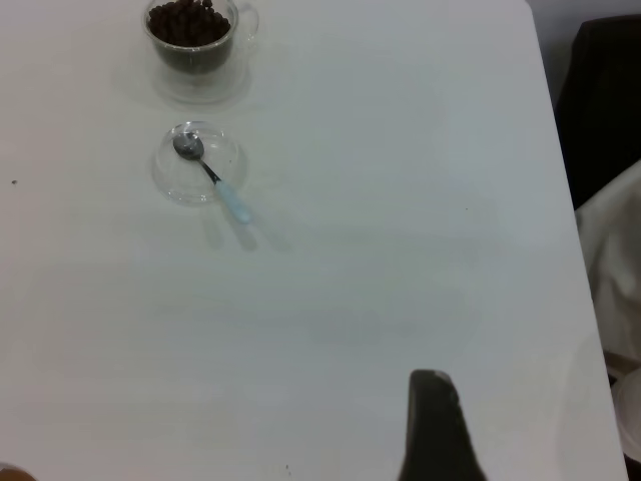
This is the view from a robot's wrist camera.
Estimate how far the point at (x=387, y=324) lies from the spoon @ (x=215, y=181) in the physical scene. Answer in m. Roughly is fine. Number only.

0.21

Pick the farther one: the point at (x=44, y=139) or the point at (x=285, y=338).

point at (x=44, y=139)

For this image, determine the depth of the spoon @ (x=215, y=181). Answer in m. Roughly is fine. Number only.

0.57

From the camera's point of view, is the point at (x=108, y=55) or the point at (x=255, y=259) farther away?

point at (x=108, y=55)

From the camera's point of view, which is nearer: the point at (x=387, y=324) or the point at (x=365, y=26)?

point at (x=387, y=324)

